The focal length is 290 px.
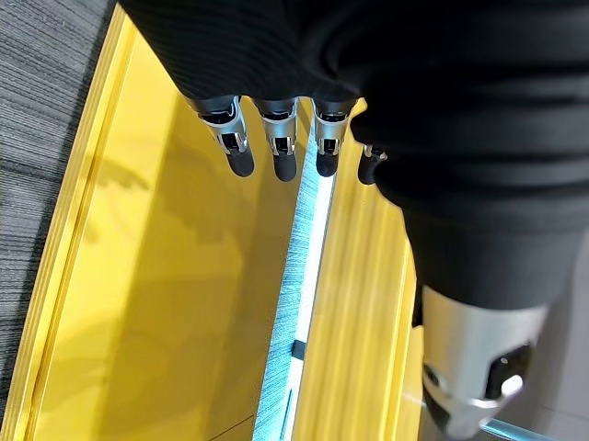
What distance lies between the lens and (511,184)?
47 millimetres

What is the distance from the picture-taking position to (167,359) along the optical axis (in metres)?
0.351

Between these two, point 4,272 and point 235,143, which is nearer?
point 235,143

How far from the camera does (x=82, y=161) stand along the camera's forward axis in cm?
26.9

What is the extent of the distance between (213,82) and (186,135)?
0.299 m

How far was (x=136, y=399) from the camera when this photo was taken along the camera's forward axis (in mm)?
323

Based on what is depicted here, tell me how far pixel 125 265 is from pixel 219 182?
0.158m

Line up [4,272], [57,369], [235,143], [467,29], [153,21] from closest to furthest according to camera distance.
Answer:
[467,29] → [153,21] → [235,143] → [57,369] → [4,272]

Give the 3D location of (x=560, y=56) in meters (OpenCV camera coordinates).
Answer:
(0.035, -0.025, 0.039)

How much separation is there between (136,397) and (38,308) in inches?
5.58

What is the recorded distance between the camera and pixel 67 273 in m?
0.261

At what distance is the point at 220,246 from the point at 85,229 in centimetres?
16.6

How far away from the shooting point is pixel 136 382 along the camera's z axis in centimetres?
32.1

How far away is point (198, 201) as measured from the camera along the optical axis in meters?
0.369

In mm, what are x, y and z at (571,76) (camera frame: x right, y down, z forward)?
(38, -22, 40)

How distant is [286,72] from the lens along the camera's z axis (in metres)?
0.071

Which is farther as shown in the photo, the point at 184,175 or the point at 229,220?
the point at 229,220

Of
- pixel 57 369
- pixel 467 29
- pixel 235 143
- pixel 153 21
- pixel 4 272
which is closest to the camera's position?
pixel 467 29

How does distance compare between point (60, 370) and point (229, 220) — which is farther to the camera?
point (229, 220)

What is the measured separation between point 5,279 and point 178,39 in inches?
16.35

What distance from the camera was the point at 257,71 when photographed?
2.87 inches

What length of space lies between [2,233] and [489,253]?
45.9 cm

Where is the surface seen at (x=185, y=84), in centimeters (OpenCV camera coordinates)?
(-3.3, -4.4, 8.4)
